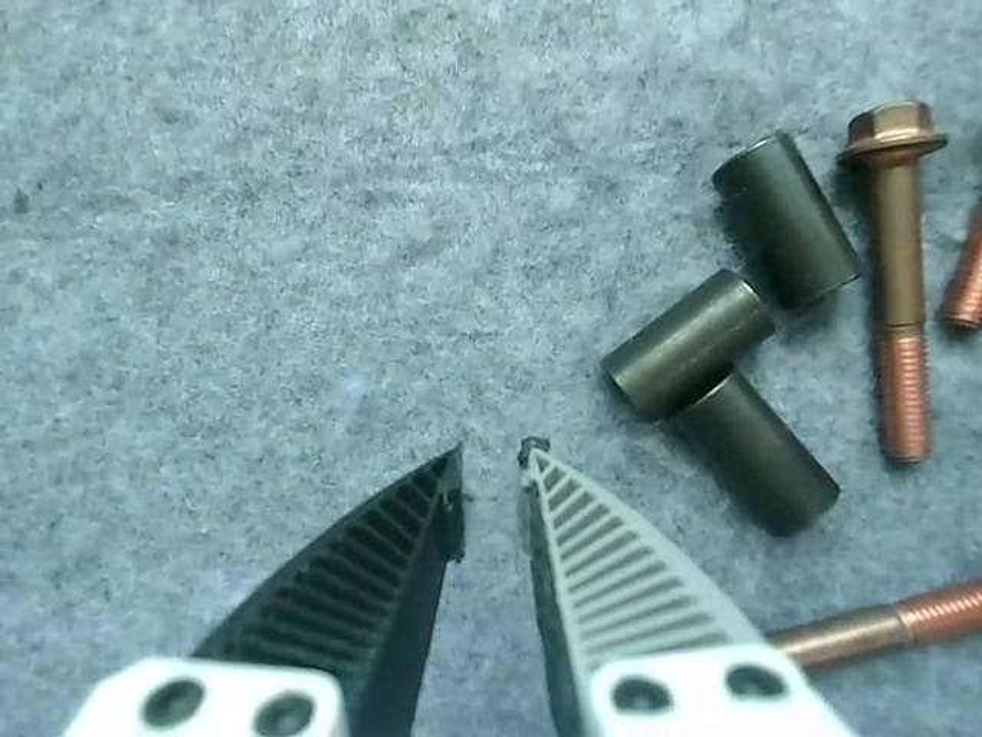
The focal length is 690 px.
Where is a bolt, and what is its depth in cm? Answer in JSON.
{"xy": [893, 277], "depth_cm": 14.7}
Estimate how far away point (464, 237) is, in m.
0.17
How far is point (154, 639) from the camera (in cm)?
17.1
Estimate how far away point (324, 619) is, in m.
0.09
